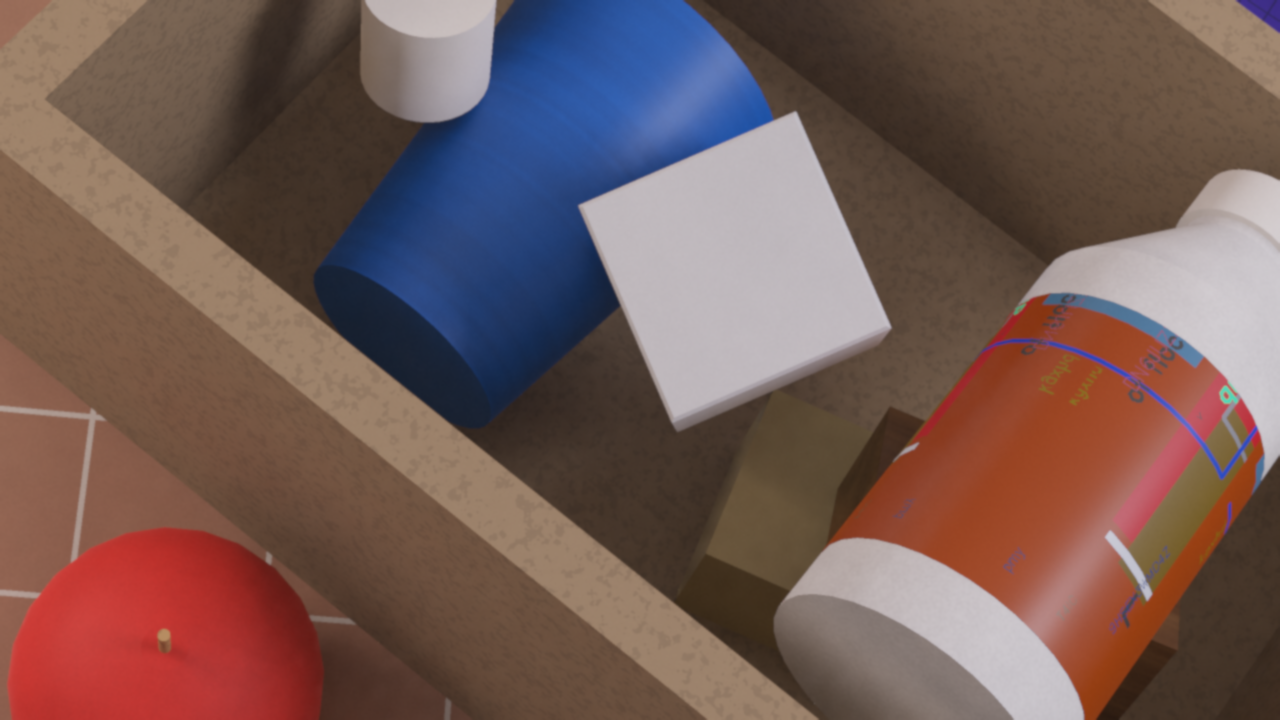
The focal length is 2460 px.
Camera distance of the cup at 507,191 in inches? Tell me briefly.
The range from the camera to the cup at 507,191 is 21.4 inches.
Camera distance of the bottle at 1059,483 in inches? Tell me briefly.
The range from the camera to the bottle at 1059,483 is 18.5 inches.
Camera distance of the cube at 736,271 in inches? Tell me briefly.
The range from the camera to the cube at 736,271 is 19.7 inches.
